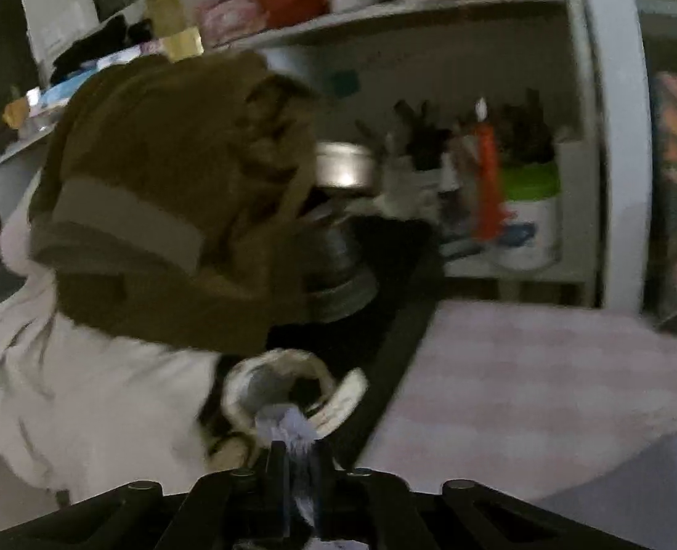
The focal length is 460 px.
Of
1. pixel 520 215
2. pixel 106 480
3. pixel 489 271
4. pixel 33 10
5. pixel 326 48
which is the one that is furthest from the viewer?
pixel 33 10

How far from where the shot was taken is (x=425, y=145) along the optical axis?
589 millimetres

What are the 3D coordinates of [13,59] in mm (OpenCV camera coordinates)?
(-906, -674, 984)

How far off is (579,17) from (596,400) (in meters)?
0.332

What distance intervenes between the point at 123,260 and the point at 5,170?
37.10 inches

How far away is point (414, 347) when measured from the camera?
1.280ft

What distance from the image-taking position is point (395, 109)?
574 mm

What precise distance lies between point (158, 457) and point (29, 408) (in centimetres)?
16.4

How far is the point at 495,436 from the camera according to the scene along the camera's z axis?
287mm

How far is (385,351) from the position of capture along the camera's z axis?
13.49 inches

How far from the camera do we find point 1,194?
0.903 meters

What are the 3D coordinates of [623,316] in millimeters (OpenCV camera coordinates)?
(273, 30, 378)

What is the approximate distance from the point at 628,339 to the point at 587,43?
0.269 m

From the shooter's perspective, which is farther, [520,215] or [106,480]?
[520,215]

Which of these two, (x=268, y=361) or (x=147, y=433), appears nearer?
(x=147, y=433)

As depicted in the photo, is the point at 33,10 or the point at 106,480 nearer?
the point at 106,480

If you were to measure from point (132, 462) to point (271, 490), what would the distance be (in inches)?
8.91

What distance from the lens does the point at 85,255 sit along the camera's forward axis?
0.282m

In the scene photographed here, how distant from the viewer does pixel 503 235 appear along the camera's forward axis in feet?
1.551

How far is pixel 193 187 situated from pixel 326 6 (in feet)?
0.927

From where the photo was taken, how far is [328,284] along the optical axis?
0.354 m

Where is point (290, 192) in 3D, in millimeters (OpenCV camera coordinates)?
(-37, -65, 356)

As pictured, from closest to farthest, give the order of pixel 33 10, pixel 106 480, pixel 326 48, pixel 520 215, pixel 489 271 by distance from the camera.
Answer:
pixel 106 480 → pixel 520 215 → pixel 489 271 → pixel 326 48 → pixel 33 10
